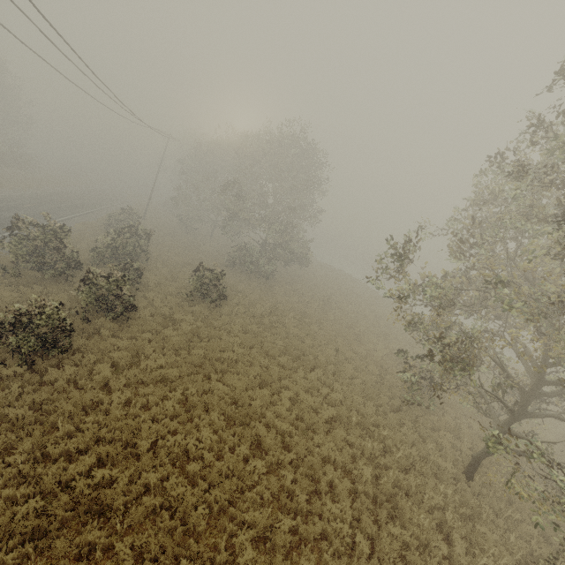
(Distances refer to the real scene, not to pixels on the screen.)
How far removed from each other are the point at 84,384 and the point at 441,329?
15.2 meters

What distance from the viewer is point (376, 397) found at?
45.8 ft

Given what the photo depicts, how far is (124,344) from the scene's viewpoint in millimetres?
12414

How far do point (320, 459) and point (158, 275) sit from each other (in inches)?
676

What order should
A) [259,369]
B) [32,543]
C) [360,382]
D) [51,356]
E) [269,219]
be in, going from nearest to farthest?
[32,543] → [51,356] → [259,369] → [360,382] → [269,219]

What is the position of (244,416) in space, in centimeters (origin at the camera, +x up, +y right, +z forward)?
(-500, -143, 1055)

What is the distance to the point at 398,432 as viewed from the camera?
12.2 metres

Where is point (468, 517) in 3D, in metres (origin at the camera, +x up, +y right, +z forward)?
(-7.71, 6.09, 9.26)

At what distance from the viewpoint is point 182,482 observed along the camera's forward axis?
783cm

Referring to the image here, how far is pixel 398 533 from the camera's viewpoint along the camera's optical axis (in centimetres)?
825

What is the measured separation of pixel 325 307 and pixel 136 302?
52.7ft

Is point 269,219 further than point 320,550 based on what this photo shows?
Yes

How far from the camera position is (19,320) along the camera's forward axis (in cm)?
913

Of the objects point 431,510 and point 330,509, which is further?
point 431,510

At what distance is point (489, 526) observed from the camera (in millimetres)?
9242

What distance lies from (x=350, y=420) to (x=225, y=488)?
6.40m

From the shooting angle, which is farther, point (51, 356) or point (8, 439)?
point (51, 356)

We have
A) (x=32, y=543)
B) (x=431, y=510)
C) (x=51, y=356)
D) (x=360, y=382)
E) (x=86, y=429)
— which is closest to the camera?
(x=32, y=543)

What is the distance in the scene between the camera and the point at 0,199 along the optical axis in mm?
27719

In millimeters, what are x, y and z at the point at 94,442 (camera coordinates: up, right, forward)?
(-4728, -5536, 8336)

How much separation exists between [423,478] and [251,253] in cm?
2219
